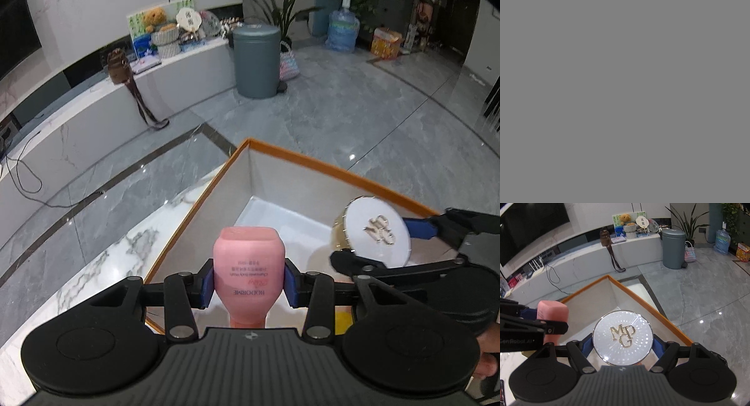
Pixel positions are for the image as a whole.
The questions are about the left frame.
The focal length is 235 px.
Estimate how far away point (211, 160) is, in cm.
94.2
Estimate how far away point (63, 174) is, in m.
0.872
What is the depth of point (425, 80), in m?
1.486
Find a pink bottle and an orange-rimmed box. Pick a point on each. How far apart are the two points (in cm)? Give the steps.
Pink bottle: at (248, 262), depth ≈ 11.8 cm
Orange-rimmed box: at (315, 162), depth ≈ 23.3 cm
Difference across the image ≈ 10.1 cm
Depth difference = 23.3 − 11.8 = 11.5 cm
Distance = √(difference across the image² + depth difference²) = √(10.1² + 11.5²) = 15.3 cm
